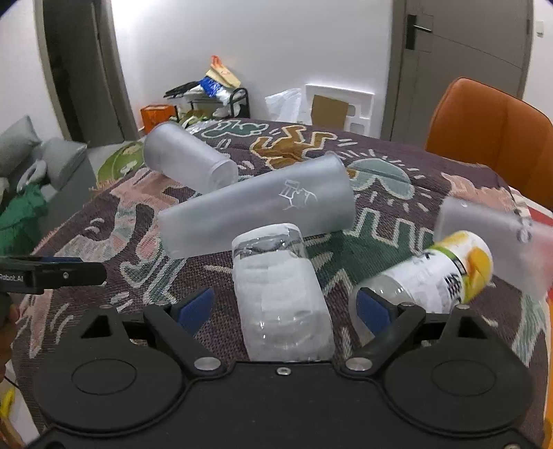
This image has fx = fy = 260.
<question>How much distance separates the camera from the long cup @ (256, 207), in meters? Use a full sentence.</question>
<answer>Along the camera's viewing axis, the long cup @ (256, 207) is 0.233 m out.</answer>
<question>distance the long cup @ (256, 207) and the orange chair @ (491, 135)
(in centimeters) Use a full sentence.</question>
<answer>A straight line from the long cup @ (256, 207) to the orange chair @ (491, 135) would be 67.9 cm long.</answer>
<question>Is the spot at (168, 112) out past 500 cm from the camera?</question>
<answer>No.</answer>
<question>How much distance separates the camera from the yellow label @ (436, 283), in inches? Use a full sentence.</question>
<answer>From where the picture was taken, the yellow label @ (436, 283) is about 6.2 in away.</answer>
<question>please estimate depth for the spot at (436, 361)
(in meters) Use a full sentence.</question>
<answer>The camera is separated from the spot at (436, 361) by 0.051 m.</answer>
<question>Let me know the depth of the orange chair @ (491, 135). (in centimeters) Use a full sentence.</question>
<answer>Looking through the camera, the orange chair @ (491, 135) is about 49.0 cm away.</answer>
